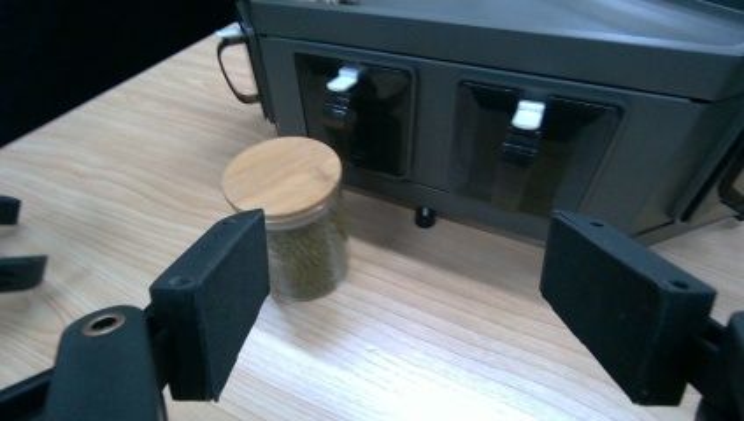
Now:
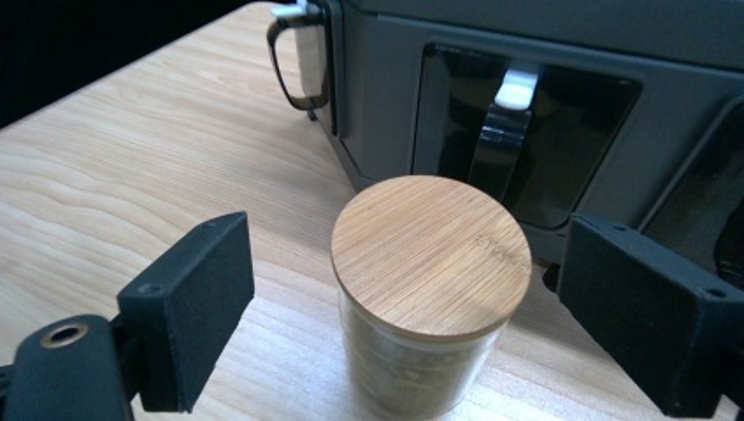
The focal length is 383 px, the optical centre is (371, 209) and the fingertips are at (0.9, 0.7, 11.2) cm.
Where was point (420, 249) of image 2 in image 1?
[273, 175]
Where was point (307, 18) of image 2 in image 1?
[242, 37]
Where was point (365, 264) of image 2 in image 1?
[239, 183]
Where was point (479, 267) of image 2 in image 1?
[305, 183]
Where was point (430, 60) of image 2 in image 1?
[299, 64]
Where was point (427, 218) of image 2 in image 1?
[283, 159]
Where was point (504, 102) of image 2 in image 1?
[332, 87]
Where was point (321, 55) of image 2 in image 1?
[250, 63]
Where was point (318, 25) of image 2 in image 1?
[246, 43]
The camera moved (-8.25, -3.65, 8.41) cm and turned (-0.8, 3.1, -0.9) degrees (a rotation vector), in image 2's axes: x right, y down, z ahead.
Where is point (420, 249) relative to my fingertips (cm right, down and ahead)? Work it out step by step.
Same point in image 1: (273, 175)
Lens distortion: small
Without the rotation = (273, 175) rotated by (0.8, -3.1, 0.9) degrees = (251, 167)
Disparity in x = 251 − 420 = -169 px
Pixels from centre = 251 − 371 = -120 px
Depth = (focal length × move right − pixels from centre × move ahead) / disparity = (383 × (-8.25) − (-120) × 8.41) / (-169) = (-3159.75 − (-1009.2)) / (-169) = -2150.55 / (-169) = 12.7 cm
Right of the camera = (x − centre x) × depth / focal length = (420 − 371) × 12.7 / 383 = 1.6 cm
Down from the camera = (y − centre y) × depth / focal length = (249 − 209) × 12.7 / 383 = 1.3 cm
From the fingertips = (right, down, depth) − fingertips = (1.6, 1.3, 12.7) − (0.9, 0.7, 11.2) = (0.7, 0.6, 1.5) cm
Between the fingers? maybe
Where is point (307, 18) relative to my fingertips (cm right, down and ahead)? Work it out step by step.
Same point in image 1: (242, 37)
Lens distortion: small
Without the rotation = (242, 37) rotated by (0.8, -3.1, 0.9) degrees = (220, 25)
Disparity in x = 220 − 307 = -87 px
Pixels from centre = 220 − 371 = -151 px
Depth = (focal length × move right − pixels from centre × move ahead) / disparity = (383 × (-8.25) − (-151) × 8.41) / (-87) = (-3159.75 − (-1269.91)) / (-87) = -1889.84 / (-87) = 21.7 cm
Right of the camera = (x − centre x) × depth / focal length = (307 − 371) × 21.7 / 383 = -3.6 cm
Down from the camera = (y − centre y) × depth / focal length = (18 − 209) × 21.7 / 383 = -10.8 cm
From the fingertips = (right, down, depth) − fingertips = (-3.6, -10.8, 21.7) − (0.9, 0.7, 11.2) = (-4.5, -11.5, 10.5) cm
Between the fingers? no
